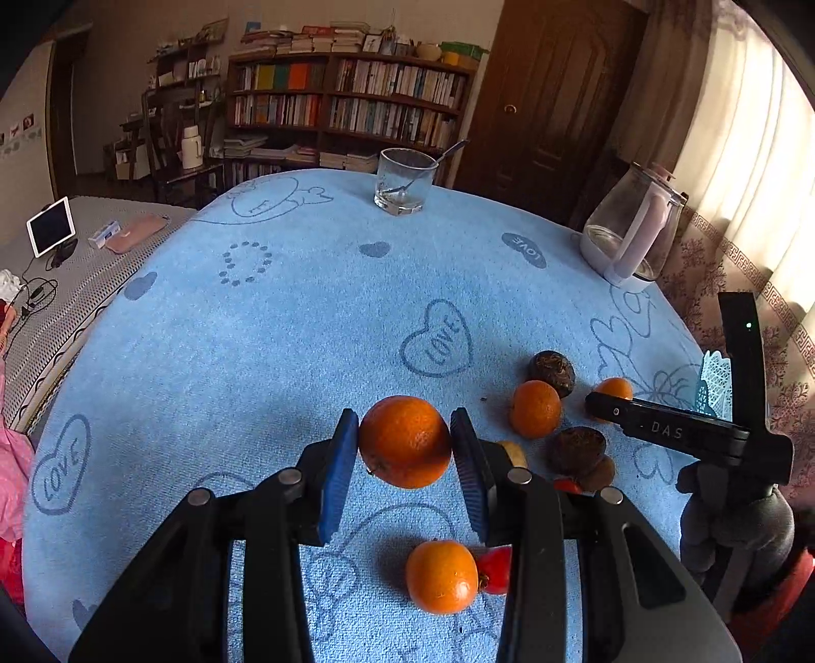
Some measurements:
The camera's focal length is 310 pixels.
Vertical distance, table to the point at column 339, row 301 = 0.0 centimetres
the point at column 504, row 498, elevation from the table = 10.3 centimetres
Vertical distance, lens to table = 17.5 centimetres
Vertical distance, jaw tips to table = 5.8 centimetres
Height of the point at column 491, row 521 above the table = 10.3 centimetres
